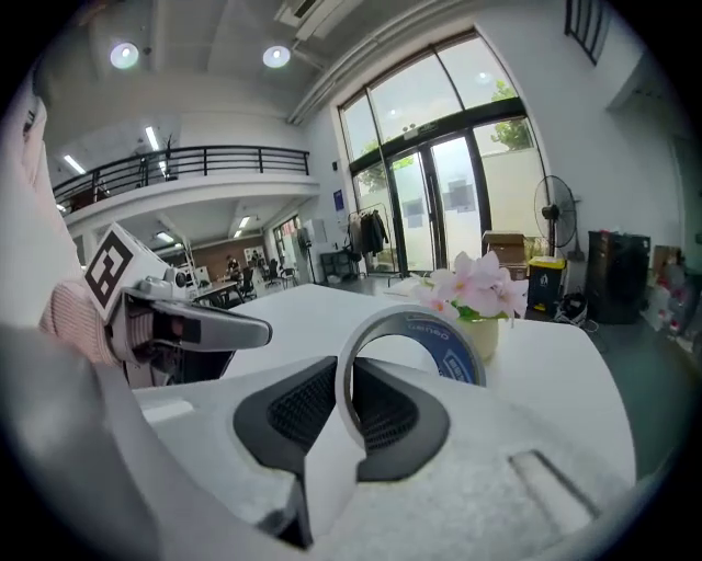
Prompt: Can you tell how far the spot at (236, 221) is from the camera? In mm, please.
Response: 4792 millimetres.

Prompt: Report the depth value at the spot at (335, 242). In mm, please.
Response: 4218 millimetres.

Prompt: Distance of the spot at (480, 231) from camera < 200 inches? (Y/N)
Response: Y.

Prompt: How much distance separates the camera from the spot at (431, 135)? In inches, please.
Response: 82.5 inches.

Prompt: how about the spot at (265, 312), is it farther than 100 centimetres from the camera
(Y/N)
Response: N.

